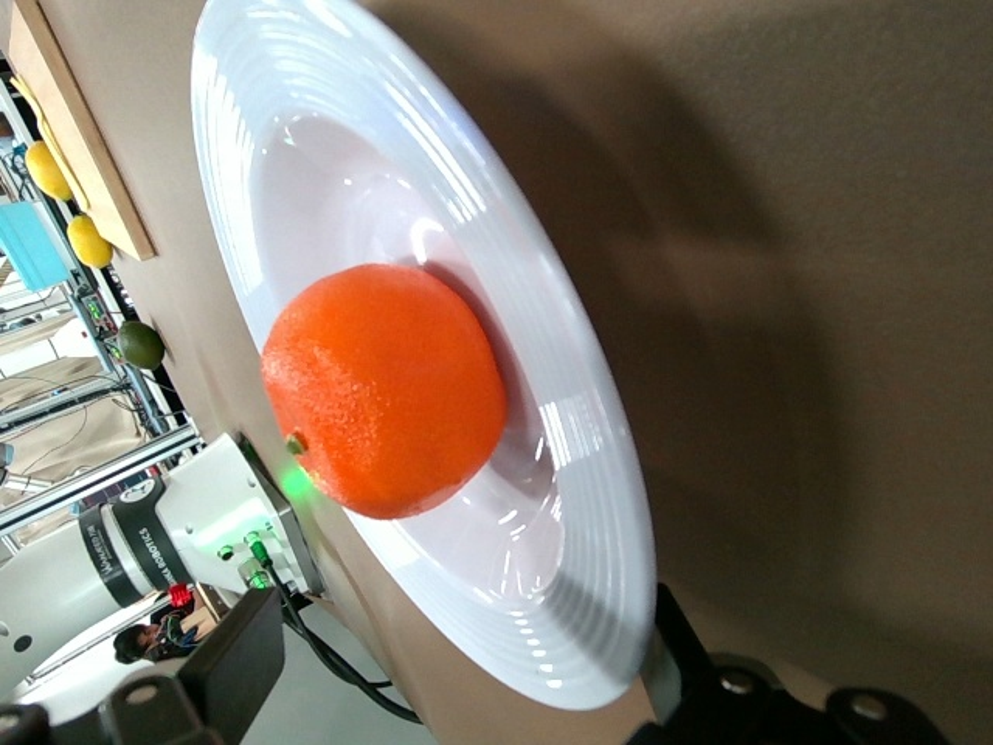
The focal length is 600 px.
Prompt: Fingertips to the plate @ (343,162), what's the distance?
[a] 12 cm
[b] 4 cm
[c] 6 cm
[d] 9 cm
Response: a

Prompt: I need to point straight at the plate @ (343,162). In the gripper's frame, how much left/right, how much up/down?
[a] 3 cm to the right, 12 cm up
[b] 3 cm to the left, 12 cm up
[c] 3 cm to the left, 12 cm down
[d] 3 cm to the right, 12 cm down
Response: b

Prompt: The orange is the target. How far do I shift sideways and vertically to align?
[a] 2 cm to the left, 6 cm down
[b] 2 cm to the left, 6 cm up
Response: b

